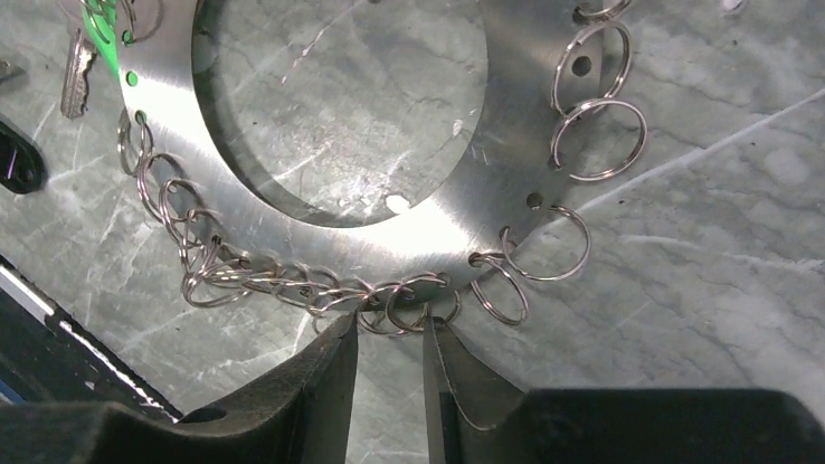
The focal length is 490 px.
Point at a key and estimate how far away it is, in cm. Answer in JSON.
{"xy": [82, 50], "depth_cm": 16.1}
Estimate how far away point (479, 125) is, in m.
0.13
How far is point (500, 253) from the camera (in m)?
0.14
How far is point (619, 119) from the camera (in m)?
0.12
